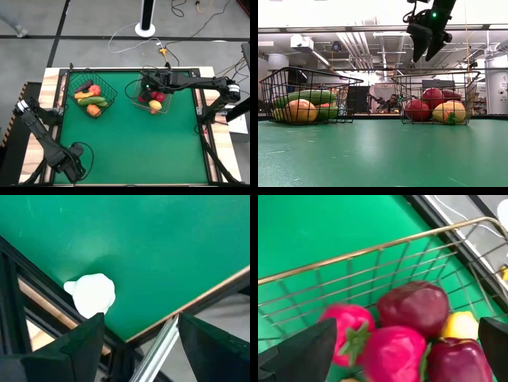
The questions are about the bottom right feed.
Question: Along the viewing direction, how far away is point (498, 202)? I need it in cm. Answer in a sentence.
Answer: The range from the camera to point (498, 202) is 161.8 cm.

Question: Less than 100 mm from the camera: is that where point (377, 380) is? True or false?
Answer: False

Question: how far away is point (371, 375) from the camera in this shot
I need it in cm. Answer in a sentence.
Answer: The range from the camera to point (371, 375) is 20.2 cm.

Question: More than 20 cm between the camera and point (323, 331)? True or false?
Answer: False

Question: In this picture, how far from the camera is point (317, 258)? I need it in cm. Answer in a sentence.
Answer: The range from the camera to point (317, 258) is 30.3 cm.

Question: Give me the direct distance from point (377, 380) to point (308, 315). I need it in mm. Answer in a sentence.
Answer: Measured point to point, point (377, 380) and point (308, 315) are 132 mm apart.

